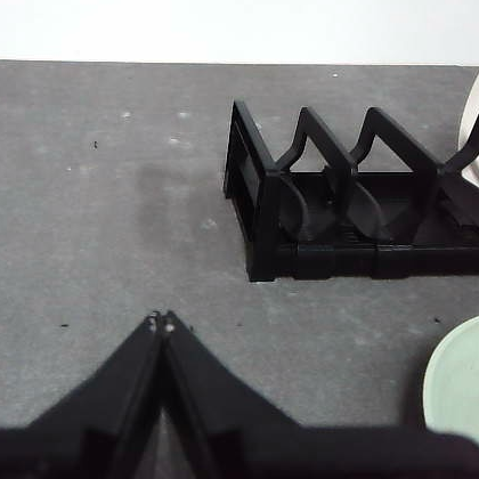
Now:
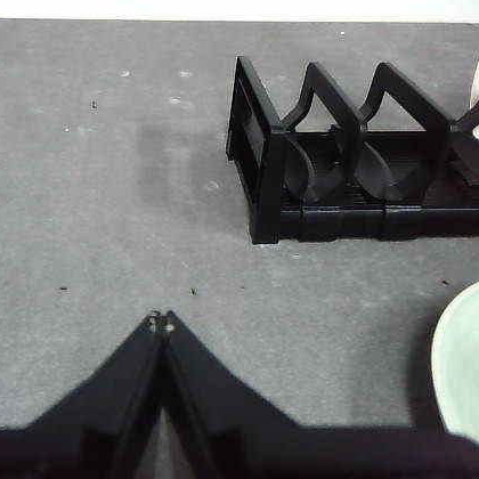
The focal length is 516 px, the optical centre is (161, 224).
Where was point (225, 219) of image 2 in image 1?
[222, 257]
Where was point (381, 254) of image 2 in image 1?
[374, 292]
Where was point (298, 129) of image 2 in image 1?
[292, 169]
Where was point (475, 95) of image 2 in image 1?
[462, 137]
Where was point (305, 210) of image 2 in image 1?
[299, 248]
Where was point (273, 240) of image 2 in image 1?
[269, 277]
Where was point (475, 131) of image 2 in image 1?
[463, 172]
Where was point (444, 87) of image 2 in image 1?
[433, 128]
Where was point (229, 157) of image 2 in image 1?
[226, 196]
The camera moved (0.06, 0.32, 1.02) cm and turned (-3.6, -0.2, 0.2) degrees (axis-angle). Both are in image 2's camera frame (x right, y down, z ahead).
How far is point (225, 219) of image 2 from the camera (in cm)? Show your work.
In image 1: (222, 257)
Lens distortion: small
With the camera's turn undone = (222, 257) rotated by (3.6, 0.2, -0.2) degrees = (224, 224)
Parallax in y = 224 - 219 = 5 px, too small to triangulate
Estimated depth ≈ 34.3 cm
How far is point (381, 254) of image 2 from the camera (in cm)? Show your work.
In image 1: (374, 292)
Lens distortion: small
With the camera's turn undone = (374, 292) rotated by (3.6, 0.2, -0.2) degrees = (375, 259)
Parallax in x = 375 - 381 = -6 px, too small to triangulate
Estimated depth ≈ 31.8 cm
